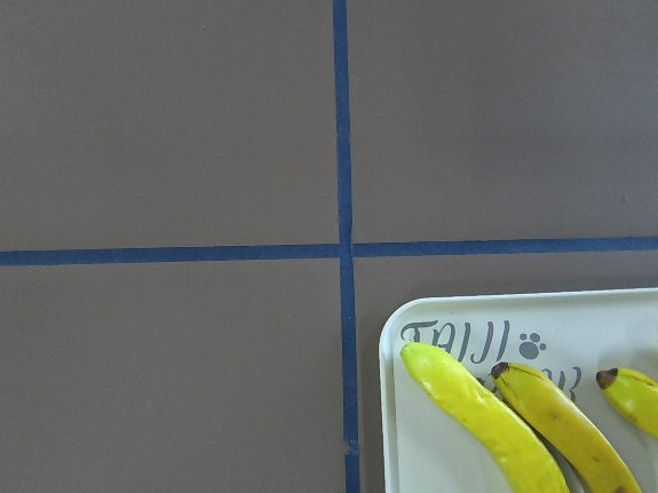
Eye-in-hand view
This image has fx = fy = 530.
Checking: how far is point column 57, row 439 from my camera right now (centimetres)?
36cm
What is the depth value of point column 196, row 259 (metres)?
0.37m
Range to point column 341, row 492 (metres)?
0.37m
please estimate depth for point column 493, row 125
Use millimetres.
384mm
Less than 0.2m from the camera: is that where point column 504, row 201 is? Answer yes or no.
No
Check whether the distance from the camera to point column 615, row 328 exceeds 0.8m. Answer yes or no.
No
